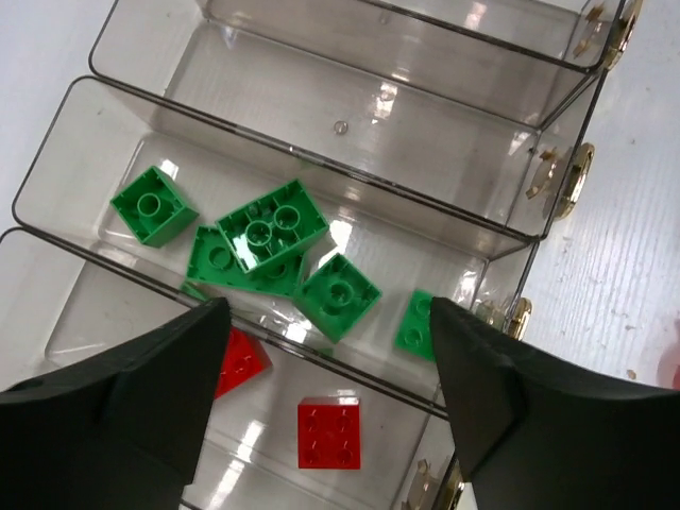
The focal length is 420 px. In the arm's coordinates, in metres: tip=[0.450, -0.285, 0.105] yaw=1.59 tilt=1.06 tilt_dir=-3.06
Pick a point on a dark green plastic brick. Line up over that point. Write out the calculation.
Dark green plastic brick: pixel (279, 225)
Where the gripper would land: (345, 313)
Error right in the picture: about -0.034 m
Error up in the picture: about 0.046 m
Picture right, in the arm's axes = (cos(yaw), sin(yaw)) = (cos(1.59), sin(1.59)) = (-0.019, 1.000)
Picture up, in the arm's axes = (-sin(yaw), cos(yaw)) = (-1.000, -0.019)
Move = error right * picture right + error up * picture up = -0.034 * (-0.019, 1.000) + 0.046 * (-1.000, -0.019) = (-0.045, -0.035) m
New position = tip + move = (0.450, -0.285) + (-0.045, -0.035) = (0.405, -0.320) m
Distance to move = sqrt((-0.045)^2 + (-0.035)^2) = 0.057 m
Lined up before the move (within 0.02 m)? 0.057 >= 0.02, so no
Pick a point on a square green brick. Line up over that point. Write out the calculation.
Square green brick: pixel (414, 339)
Where the gripper would land: (345, 313)
Error right in the picture: about 0.035 m
Error up in the picture: about -0.014 m
Picture right, in the arm's axes = (cos(yaw), sin(yaw)) = (cos(1.59), sin(1.59)) = (-0.019, 1.000)
Picture up, in the arm's axes = (-sin(yaw), cos(yaw)) = (-1.000, -0.019)
Move = error right * picture right + error up * picture up = 0.035 * (-0.019, 1.000) + (-0.014) * (-1.000, -0.019) = (0.013, 0.035) m
New position = tip + move = (0.450, -0.285) + (0.013, 0.035) = (0.463, -0.250) m
Distance to move = sqrt(0.013^2 + 0.035^2) = 0.037 m
Lined up before the move (within 0.02 m)? 0.037 >= 0.02, so no
